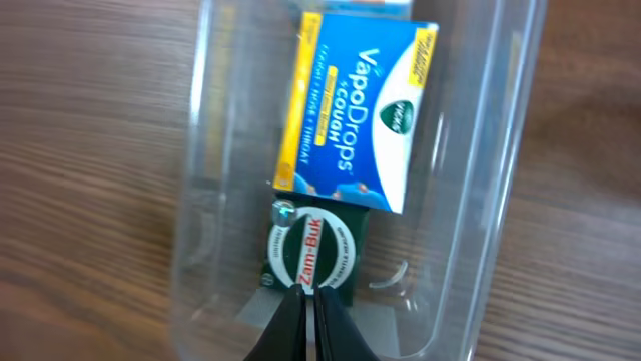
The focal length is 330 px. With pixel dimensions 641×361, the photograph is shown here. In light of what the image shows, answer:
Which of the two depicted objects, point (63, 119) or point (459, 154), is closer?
point (459, 154)

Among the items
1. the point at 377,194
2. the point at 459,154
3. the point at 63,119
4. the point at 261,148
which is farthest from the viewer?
the point at 63,119

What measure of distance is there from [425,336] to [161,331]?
0.204m

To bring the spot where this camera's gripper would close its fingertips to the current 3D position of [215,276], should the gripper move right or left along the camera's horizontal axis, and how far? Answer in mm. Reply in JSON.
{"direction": "left", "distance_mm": 78}

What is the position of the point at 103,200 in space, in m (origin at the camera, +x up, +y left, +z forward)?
(-0.017, 0.173, 0.261)

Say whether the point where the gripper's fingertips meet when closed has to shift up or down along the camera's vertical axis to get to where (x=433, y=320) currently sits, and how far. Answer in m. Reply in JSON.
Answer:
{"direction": "down", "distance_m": 0.063}

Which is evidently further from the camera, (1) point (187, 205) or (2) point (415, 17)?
(1) point (187, 205)

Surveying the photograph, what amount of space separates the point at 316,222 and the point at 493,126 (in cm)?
13.2

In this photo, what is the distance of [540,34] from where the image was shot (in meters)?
0.208

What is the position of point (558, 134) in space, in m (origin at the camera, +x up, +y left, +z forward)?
(0.029, -0.155, 0.208)

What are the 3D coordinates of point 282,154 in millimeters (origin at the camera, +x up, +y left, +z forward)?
(15, 21, 202)

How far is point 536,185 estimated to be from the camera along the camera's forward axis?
211 millimetres

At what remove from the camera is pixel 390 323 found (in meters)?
0.224

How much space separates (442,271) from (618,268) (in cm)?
10.8

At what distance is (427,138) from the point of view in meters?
0.220

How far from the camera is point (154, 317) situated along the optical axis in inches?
10.22

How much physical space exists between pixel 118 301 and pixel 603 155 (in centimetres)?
36.8

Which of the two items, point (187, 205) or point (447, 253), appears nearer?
point (447, 253)

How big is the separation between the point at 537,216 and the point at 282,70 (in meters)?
0.198

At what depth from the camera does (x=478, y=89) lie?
0.214 meters

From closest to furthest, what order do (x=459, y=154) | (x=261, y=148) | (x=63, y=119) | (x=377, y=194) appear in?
(x=377, y=194), (x=459, y=154), (x=261, y=148), (x=63, y=119)

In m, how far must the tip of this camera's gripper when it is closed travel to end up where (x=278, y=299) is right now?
0.123

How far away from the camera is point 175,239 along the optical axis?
0.829ft

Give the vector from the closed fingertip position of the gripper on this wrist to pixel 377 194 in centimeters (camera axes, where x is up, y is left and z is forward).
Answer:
(2.6, -3.5, 9.5)

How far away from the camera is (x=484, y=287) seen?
0.716 ft

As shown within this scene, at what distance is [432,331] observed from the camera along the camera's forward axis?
22.5 cm

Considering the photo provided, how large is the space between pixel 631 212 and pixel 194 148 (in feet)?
0.975
